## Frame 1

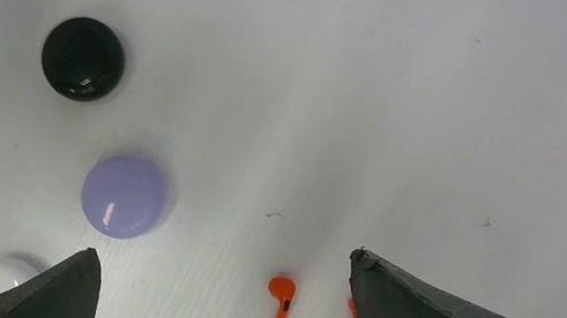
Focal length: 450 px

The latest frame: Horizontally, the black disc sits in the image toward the left.
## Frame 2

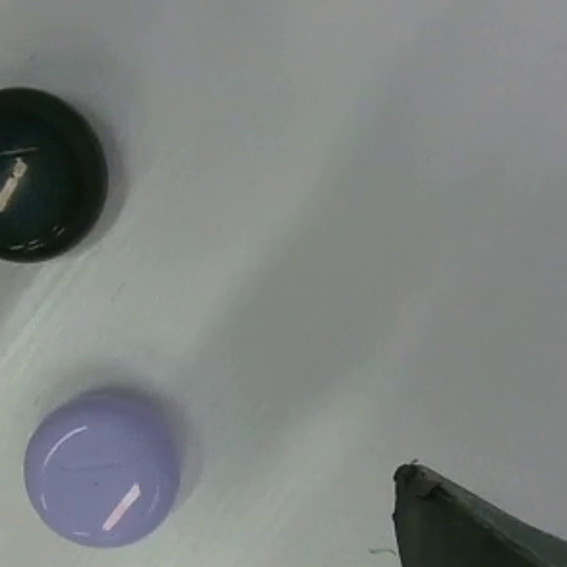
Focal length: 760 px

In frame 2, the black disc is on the left.
